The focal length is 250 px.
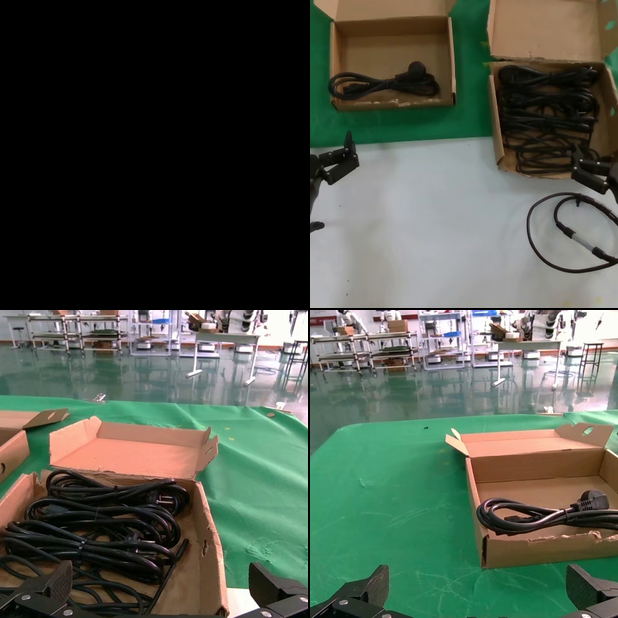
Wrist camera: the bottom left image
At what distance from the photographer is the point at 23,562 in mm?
255

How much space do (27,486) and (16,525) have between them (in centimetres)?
7.4

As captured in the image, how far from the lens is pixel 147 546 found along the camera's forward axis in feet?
0.828

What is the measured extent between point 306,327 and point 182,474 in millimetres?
4311

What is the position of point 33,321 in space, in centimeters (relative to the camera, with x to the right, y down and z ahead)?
(-212.9, -252.7, 439.6)

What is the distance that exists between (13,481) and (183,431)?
0.326 m

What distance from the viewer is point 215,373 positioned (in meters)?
3.490

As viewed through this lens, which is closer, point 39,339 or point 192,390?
point 192,390

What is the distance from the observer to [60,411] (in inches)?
22.68

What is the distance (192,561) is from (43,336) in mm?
5375

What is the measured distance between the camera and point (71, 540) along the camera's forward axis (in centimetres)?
27.3

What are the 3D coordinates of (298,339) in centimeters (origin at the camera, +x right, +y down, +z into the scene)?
(194.0, -168.2, 336.6)

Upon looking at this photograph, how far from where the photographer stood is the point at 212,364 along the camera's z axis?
3.832 m

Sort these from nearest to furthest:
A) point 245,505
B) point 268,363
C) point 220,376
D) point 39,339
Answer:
point 245,505, point 220,376, point 268,363, point 39,339

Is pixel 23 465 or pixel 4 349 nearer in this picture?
pixel 23 465

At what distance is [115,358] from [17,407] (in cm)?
391.9

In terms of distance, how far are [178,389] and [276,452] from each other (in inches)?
104.66

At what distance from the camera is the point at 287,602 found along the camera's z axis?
95 millimetres

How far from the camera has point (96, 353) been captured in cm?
453.5

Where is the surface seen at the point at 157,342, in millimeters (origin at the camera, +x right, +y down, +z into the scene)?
(64, -2233, 4603)

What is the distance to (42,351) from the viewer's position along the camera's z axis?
4660mm

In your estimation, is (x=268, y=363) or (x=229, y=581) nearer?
(x=229, y=581)

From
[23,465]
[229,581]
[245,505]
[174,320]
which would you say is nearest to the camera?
[229,581]
